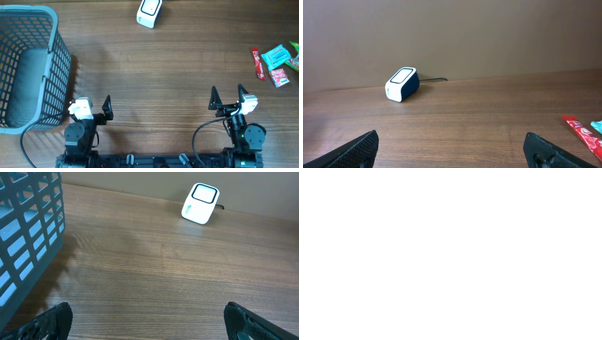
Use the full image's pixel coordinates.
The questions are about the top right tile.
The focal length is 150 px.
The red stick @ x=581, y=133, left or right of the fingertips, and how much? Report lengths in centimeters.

right: 25.4 centimeters

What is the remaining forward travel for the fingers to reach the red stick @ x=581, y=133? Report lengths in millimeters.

158 millimeters

